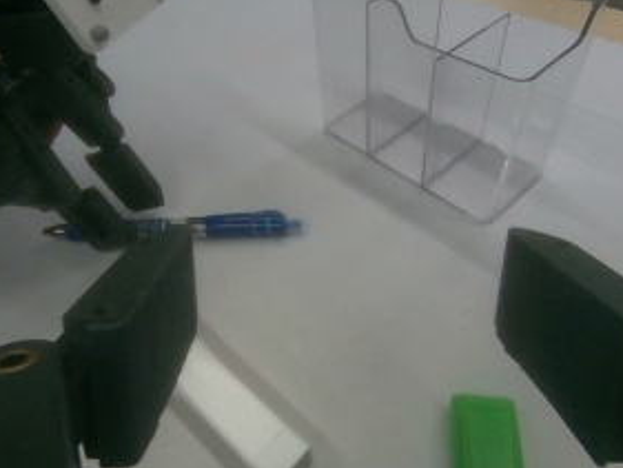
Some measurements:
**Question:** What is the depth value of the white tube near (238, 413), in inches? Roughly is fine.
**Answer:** 7 in

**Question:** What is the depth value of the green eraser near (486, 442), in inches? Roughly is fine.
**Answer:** 7 in

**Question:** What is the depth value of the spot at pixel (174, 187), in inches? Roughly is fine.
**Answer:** 11 in

